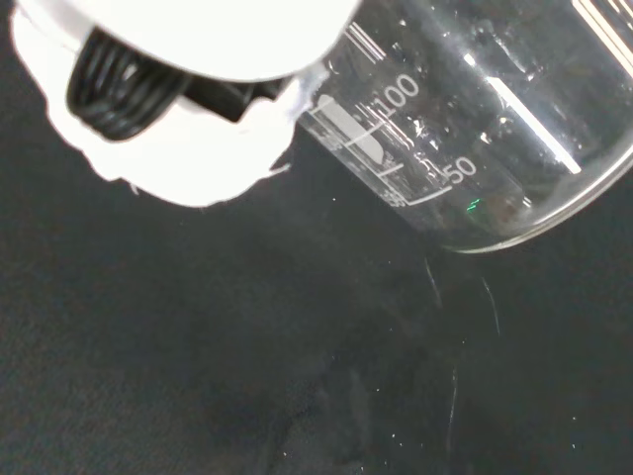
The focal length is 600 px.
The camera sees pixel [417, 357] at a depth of 30.2 centimeters.
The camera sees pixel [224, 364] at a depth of 26.7 centimeters.
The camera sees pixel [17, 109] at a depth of 23.4 centimeters.
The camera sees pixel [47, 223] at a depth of 24.0 centimeters.
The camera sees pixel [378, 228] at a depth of 29.2 centimeters.
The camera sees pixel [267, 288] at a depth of 27.3 centimeters.
